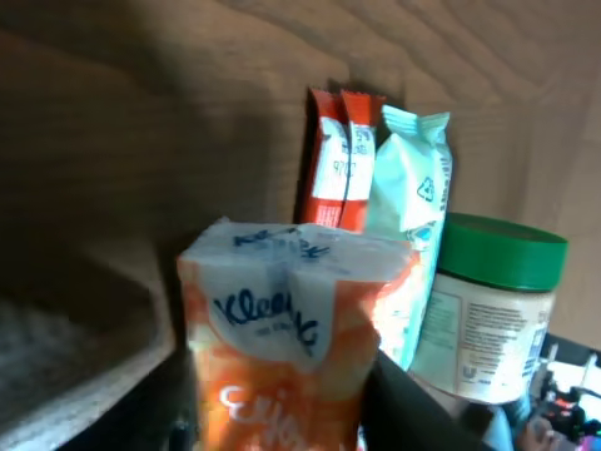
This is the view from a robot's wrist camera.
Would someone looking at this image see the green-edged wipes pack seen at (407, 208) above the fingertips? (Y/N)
Y.
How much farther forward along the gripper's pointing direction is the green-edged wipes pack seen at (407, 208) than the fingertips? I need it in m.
The green-edged wipes pack seen at (407, 208): 0.061 meters.
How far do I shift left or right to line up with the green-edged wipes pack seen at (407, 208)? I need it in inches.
It comes to 1.9 inches right.
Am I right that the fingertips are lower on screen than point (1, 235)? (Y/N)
Y.
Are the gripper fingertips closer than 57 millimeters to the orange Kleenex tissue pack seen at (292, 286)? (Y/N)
Y.
